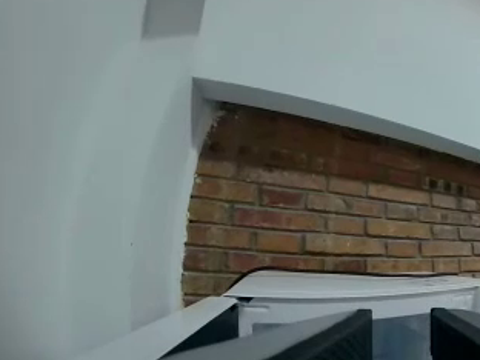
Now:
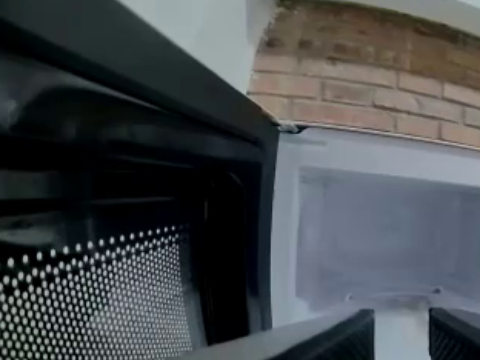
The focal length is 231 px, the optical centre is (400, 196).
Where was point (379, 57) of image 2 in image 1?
[310, 163]
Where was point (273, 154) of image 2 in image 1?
[237, 325]
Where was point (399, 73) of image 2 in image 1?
[328, 177]
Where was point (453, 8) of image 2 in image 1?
[374, 122]
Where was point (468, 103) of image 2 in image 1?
[390, 199]
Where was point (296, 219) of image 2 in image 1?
hidden
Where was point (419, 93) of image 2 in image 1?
[346, 194]
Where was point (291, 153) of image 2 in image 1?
[246, 314]
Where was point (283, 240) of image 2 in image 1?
out of view
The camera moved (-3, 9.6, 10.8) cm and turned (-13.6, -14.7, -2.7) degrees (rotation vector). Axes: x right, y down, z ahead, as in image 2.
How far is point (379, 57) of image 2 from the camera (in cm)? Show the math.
Same point in image 1: (310, 163)
Lens distortion: too large to triangulate
Estimated depth ≈ 53.3 cm
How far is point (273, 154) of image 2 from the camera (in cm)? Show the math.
Same point in image 1: (237, 325)
Lens distortion: too large to triangulate
Estimated depth ≈ 13.2 cm
